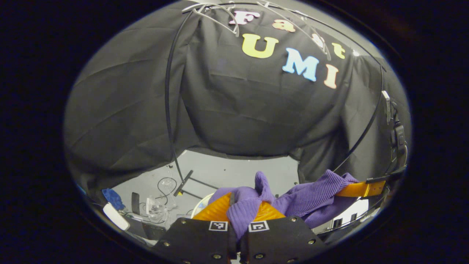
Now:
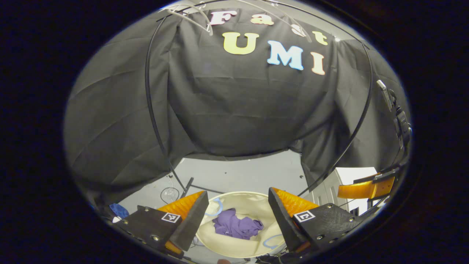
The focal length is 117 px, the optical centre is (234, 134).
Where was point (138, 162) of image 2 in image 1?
[141, 150]
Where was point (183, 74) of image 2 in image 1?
[199, 69]
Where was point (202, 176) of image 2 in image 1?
[201, 170]
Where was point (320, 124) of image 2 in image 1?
[322, 136]
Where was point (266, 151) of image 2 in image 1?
[267, 154]
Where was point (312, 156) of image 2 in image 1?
[309, 165]
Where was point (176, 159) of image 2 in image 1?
[178, 150]
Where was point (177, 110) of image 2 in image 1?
[187, 103]
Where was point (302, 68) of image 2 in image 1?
[314, 79]
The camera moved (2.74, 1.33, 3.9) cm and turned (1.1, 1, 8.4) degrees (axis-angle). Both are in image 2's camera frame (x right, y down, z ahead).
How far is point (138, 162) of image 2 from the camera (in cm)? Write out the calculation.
In image 1: (141, 150)
Lens distortion: too large to triangulate
Estimated depth ≈ 77.4 cm
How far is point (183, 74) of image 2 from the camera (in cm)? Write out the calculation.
In image 1: (199, 69)
Lens distortion: too large to triangulate
Estimated depth ≈ 81.1 cm
